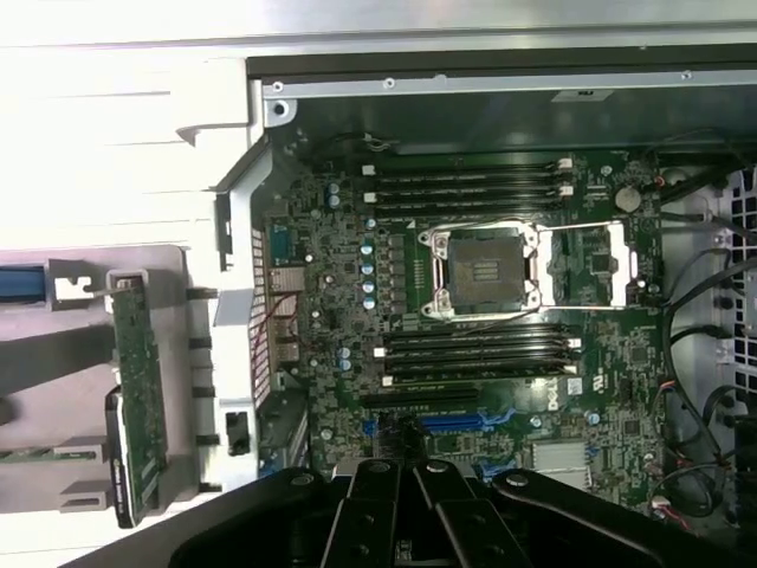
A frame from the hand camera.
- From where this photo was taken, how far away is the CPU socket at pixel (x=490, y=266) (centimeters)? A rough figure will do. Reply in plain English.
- Relative to the camera, the CPU socket at pixel (x=490, y=266) sits at a depth of 36 centimeters.
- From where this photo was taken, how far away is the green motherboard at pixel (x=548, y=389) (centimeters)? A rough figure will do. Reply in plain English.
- Relative to the camera, the green motherboard at pixel (x=548, y=389) sits at a depth of 37 centimeters.
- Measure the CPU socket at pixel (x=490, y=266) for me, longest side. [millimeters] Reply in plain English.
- The object referred to as the CPU socket at pixel (x=490, y=266) is roughly 140 millimeters long.
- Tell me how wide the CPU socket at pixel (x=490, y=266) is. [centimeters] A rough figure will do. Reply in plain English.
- The CPU socket at pixel (x=490, y=266) measures 7 centimeters across.
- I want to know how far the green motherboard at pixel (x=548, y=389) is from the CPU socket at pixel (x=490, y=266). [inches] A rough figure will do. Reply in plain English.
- The real-world distance between the green motherboard at pixel (x=548, y=389) and the CPU socket at pixel (x=490, y=266) is approximately 4 inches.
